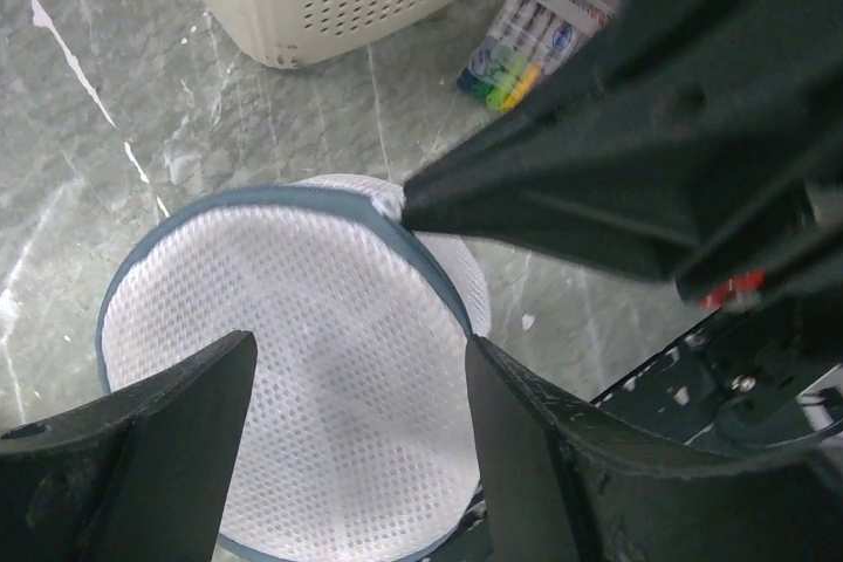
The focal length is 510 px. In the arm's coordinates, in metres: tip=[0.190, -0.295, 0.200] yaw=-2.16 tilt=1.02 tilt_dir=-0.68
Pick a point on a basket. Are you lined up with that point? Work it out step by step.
Basket: pixel (289, 34)
Where the gripper would land if lowered straight down: (352, 343)
Offset right in the image ≈ -0.029 m
Offset up in the image ≈ 0.180 m
Image right, in the arm's axes = (cos(yaw), sin(yaw)) = (cos(-2.16), sin(-2.16)) = (-0.556, -0.831)
Image up, in the arm's axes = (-sin(yaw), cos(yaw)) = (0.831, -0.556)
Move = offset right × image right + offset up × image up = -0.029 × (-0.556, -0.831) + 0.180 × (0.831, -0.556) = (0.166, -0.076) m
Target = tip + move = (0.190, -0.295) + (0.166, -0.076) = (0.356, -0.371) m
Length of the move = √(0.166² + (-0.076)²) = 0.183 m
Lined up (within 0.02 m)? 0.183 ≥ 0.02, so no
